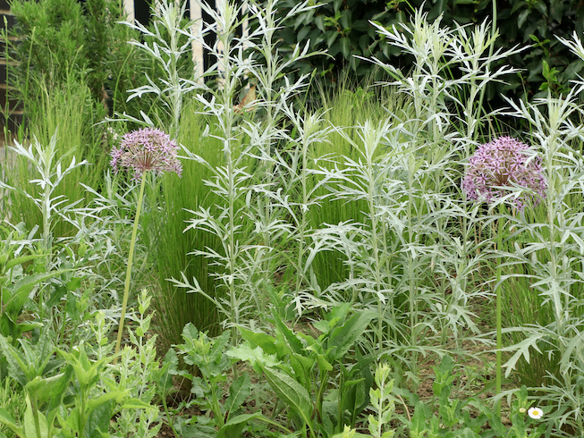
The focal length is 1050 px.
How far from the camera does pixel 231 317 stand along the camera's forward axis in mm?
2974

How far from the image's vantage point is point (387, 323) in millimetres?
2681

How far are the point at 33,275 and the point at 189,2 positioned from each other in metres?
2.95

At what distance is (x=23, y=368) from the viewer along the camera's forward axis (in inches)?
83.1

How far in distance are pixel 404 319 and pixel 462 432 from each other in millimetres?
681

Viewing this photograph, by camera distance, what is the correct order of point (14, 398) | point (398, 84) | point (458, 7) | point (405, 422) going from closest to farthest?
point (14, 398) → point (405, 422) → point (398, 84) → point (458, 7)

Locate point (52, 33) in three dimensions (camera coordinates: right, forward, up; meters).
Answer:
(-0.96, 4.19, 0.75)

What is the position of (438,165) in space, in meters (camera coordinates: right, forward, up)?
(0.36, 2.55, 0.13)

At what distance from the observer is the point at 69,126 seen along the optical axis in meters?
3.54

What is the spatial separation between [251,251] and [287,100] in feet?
5.32

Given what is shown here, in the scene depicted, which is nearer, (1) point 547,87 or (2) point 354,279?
(2) point 354,279

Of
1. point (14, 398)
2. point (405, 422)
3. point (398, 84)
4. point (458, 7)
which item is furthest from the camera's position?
point (458, 7)

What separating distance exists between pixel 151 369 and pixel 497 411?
792 mm

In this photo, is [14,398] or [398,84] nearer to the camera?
[14,398]

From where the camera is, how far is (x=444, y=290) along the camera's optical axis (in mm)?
2882

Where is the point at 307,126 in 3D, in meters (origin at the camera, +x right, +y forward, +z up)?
(0.04, 2.67, 0.24)

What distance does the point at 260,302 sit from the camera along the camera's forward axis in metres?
2.89

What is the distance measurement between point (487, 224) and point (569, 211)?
1.01ft

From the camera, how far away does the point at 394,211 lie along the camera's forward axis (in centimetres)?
255

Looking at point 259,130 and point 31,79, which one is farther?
point 31,79

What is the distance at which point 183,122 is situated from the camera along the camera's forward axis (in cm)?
346

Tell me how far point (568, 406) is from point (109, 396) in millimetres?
1207

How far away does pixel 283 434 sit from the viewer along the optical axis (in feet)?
8.06
